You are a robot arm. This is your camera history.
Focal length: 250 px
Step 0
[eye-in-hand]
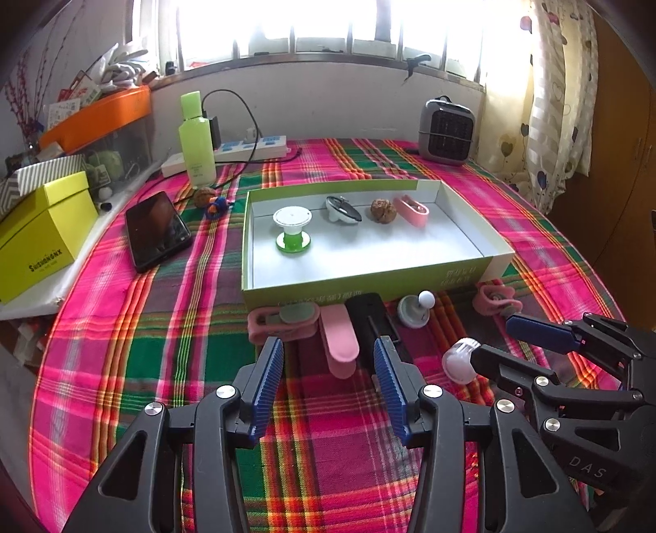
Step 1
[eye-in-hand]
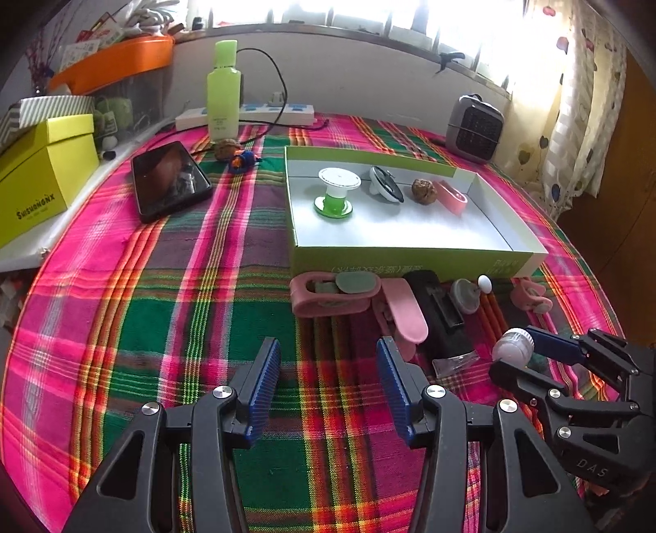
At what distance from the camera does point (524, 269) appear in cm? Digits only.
18.6
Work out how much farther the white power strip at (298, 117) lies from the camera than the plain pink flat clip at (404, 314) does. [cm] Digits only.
23.8
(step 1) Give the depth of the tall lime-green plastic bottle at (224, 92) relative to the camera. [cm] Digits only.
24.2
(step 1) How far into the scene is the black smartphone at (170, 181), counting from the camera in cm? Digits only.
20.3
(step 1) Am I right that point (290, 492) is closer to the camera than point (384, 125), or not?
yes
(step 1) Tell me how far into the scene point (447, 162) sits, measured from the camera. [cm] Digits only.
37.3
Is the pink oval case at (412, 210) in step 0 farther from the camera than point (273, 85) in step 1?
no
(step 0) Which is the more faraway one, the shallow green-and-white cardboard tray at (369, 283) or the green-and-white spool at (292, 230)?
green-and-white spool
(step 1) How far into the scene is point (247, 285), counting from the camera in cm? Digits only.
15.0
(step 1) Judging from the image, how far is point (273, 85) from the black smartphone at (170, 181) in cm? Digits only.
43.3
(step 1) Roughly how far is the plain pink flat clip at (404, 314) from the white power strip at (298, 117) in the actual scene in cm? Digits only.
38.8
